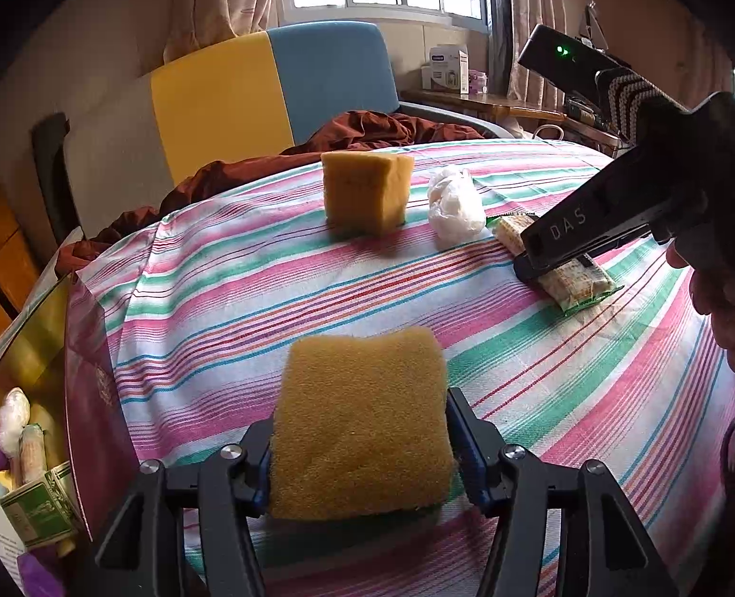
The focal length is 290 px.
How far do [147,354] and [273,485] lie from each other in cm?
14.7

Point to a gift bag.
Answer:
(83,385)

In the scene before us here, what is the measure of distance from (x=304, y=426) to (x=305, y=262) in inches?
5.40

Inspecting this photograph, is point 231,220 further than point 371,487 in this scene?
Yes

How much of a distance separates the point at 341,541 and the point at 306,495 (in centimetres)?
3.5

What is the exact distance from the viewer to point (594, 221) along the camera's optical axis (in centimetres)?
7.8

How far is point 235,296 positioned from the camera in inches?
7.08

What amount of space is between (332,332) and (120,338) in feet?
0.56

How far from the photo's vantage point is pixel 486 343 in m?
0.14

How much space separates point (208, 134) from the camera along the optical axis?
0.65 meters

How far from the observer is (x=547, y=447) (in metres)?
0.10

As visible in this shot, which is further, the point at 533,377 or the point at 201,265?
the point at 201,265

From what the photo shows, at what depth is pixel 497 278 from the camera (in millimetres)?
176

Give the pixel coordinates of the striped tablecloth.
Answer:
[230, 290]

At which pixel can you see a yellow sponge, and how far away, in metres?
[361,423], 0.082 metres

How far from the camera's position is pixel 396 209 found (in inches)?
8.53

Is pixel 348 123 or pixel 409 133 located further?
pixel 409 133

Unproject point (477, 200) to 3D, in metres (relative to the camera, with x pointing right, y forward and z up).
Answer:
(0.083, 0.203, 0.075)

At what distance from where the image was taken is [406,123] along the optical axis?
594mm

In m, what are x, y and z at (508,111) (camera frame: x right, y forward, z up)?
(0.459, 0.736, 0.628)
